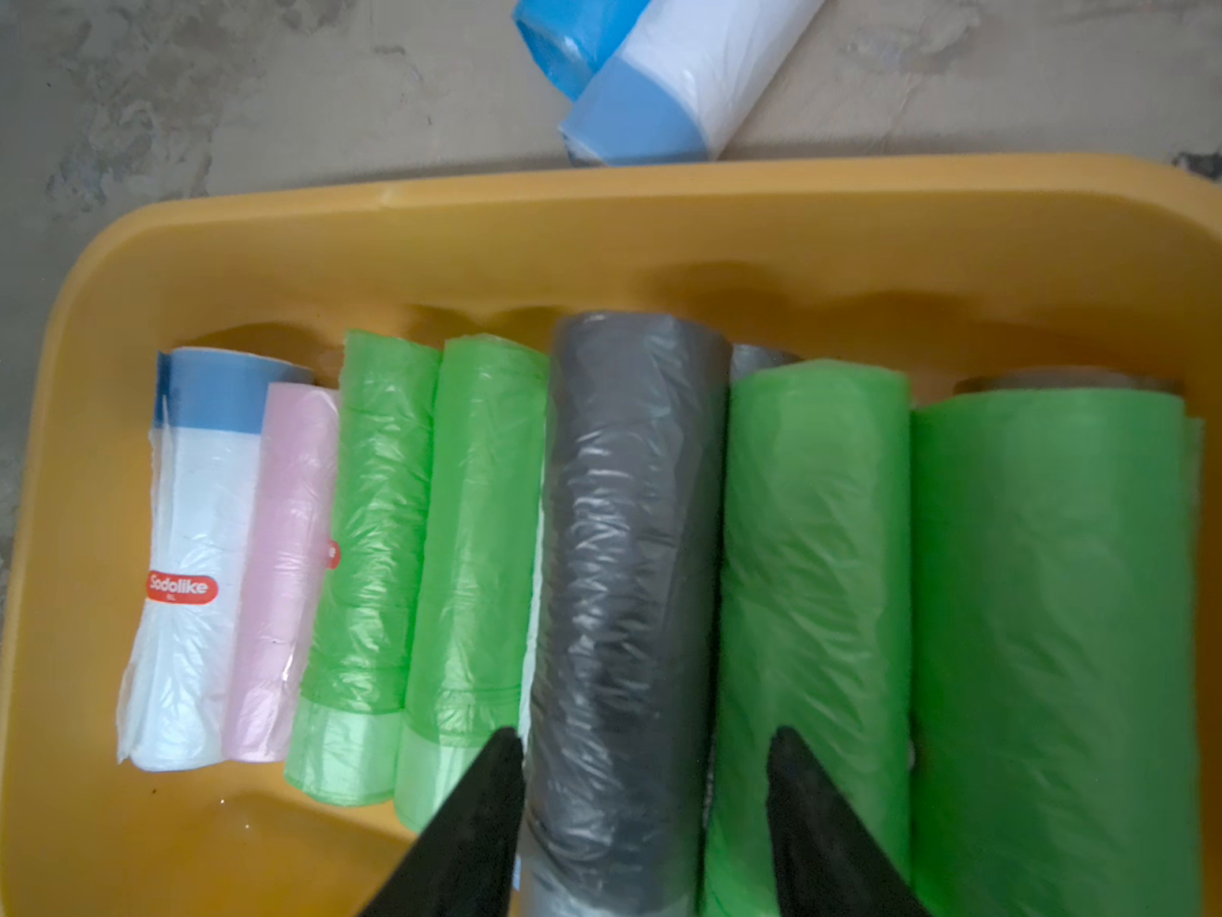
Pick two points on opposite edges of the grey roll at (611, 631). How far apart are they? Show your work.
Real size: about 4.1 cm
Edges: (538, 627), (712, 637)
Size in the image = sqrt((712 - 538)^2 + (637 - 627)^2) = 174 px
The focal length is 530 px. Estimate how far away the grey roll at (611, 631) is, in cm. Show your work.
Depth = focal length * real size / size in the image = 530 * 4.1 / 174 = 12.5 cm
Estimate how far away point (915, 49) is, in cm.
19.2
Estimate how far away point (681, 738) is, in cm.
11.7
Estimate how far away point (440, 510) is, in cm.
17.6
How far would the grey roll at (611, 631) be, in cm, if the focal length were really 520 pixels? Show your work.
Depth = focal length * real size / size in the image = 520 * 4.1 / 174 = 12.3 cm
